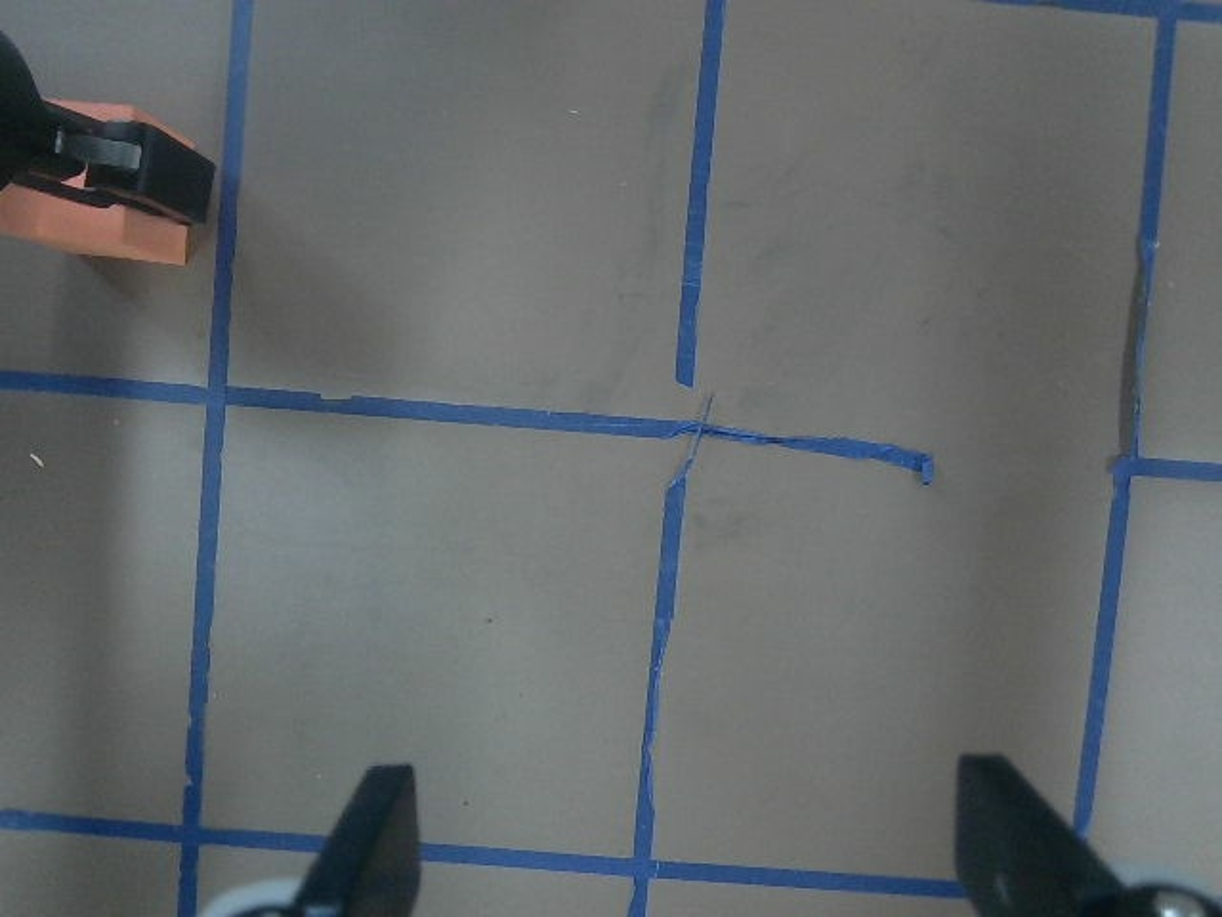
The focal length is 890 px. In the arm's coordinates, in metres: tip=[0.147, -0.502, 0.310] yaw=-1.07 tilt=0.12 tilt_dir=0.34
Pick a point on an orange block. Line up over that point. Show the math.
Orange block: at (117, 230)
Spot straight below the gripper: (632, 576)
Gap right in the picture ≈ -0.234 m
Gap up in the picture ≈ 0.170 m
Picture right, in the arm's axes = (cos(yaw), sin(yaw)) = (cos(-1.07), sin(-1.07)) = (0.480, -0.877)
Picture up, in the arm's axes = (-sin(yaw), cos(yaw)) = (0.877, 0.480)
Move = gap right × picture right + gap up × picture up = -0.234 × (0.480, -0.877) + 0.170 × (0.877, 0.480) = (0.037, 0.287) m
New position = tip + move = (0.147, -0.502) + (0.037, 0.287) = (0.184, -0.215) m
Distance to move = √(0.037² + 0.287²) = 0.289 m
Lined up to begin with (within 0.02 m)? 0.289 ≥ 0.02, so no
